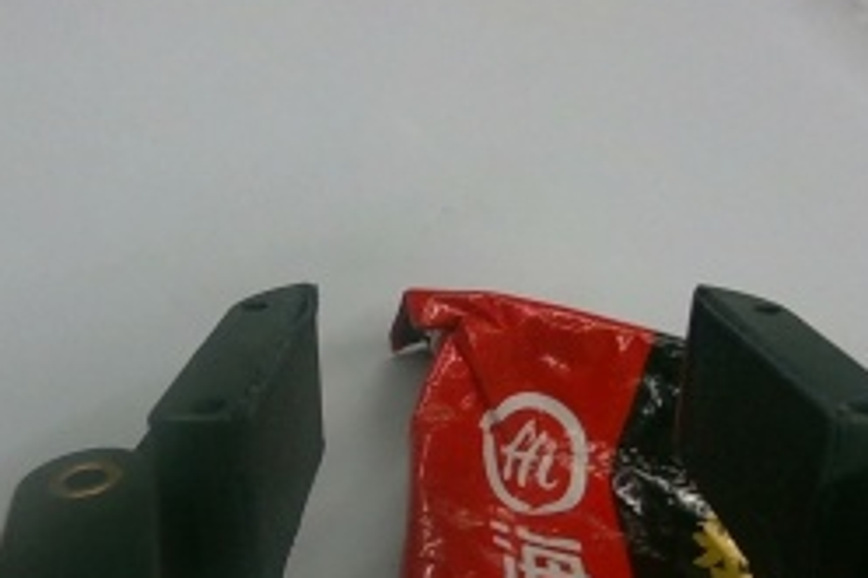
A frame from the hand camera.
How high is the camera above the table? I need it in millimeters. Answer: 151
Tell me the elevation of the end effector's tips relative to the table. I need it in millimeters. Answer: 63
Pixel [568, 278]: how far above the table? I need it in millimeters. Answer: 0
